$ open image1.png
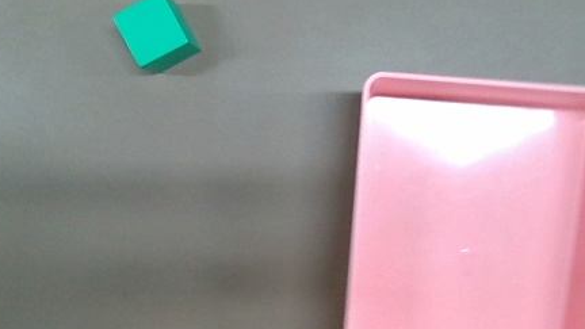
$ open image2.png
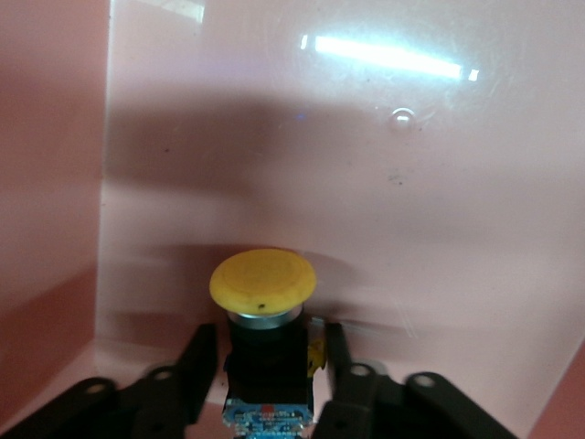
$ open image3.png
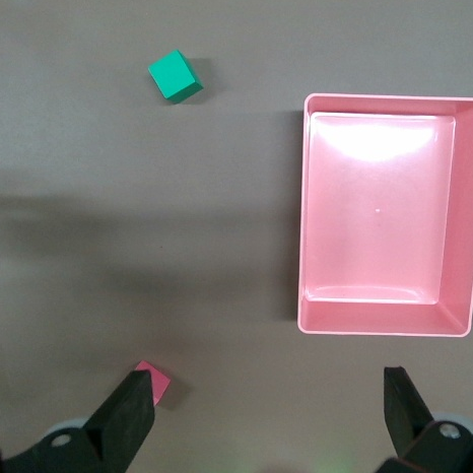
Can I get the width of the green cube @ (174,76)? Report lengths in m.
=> 0.057 metres
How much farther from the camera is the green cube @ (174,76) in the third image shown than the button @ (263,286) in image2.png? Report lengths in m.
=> 0.413 metres
